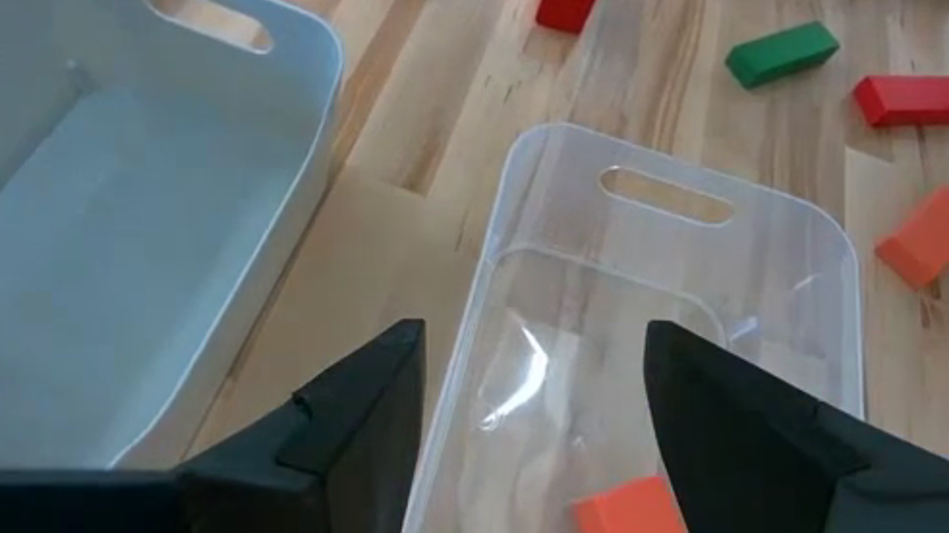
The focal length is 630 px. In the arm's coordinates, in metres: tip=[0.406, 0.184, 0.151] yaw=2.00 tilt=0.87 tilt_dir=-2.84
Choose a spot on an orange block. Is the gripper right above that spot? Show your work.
Orange block: pixel (920, 248)
Spot straight below the gripper: (454, 487)
Offset right in the image ≈ 0.245 m
Offset up in the image ≈ 0.123 m
Image right, in the arm's axes = (cos(yaw), sin(yaw)) = (cos(2.00), sin(2.00)) = (-0.416, 0.909)
Image up, in the arm's axes = (-sin(yaw), cos(yaw)) = (-0.909, -0.416)
Move = offset right × image right + offset up × image up = 0.245 × (-0.416, 0.909) + 0.123 × (-0.909, -0.416) = (-0.214, 0.172) m
New position = tip + move = (0.406, 0.184) + (-0.214, 0.172) = (0.192, 0.356) m
Distance to move = √((-0.214)² + 0.172²) = 0.275 m
Lined up (within 0.02 m)? 0.275 ≥ 0.02, so no
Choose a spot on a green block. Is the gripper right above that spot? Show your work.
Green block: pixel (770, 56)
Spot straight below the gripper: (454, 487)
Offset right in the image ≈ 0.184 m
Offset up in the image ≈ 0.249 m
Image right, in the arm's axes = (cos(yaw), sin(yaw)) = (cos(2.00), sin(2.00)) = (-0.416, 0.909)
Image up, in the arm's axes = (-sin(yaw), cos(yaw)) = (-0.909, -0.416)
Move = offset right × image right + offset up × image up = 0.184 × (-0.416, 0.909) + 0.249 × (-0.909, -0.416) = (-0.303, 0.064) m
New position = tip + move = (0.406, 0.184) + (-0.303, 0.064) = (0.103, 0.248) m
Distance to move = √((-0.303)² + 0.064²) = 0.310 m
Lined up (within 0.02 m)? 0.310 ≥ 0.02, so no
